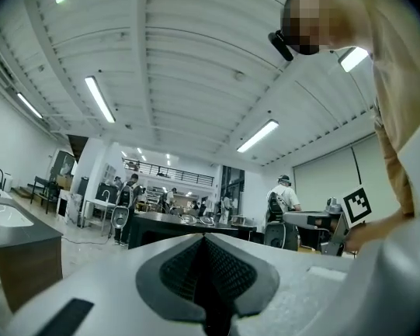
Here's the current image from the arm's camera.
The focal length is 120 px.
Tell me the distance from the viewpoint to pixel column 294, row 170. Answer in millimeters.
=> Close to 3118 mm.
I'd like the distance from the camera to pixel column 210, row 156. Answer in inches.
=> The camera is 148.9 in from pixel column 210, row 156.
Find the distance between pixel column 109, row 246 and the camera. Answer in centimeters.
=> Somewhere near 157.0 cm.
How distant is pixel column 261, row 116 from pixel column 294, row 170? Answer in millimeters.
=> Somewhere around 2114 mm.
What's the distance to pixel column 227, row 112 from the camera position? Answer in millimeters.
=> 2191 mm or so.
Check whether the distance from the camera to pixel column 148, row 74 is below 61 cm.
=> No.
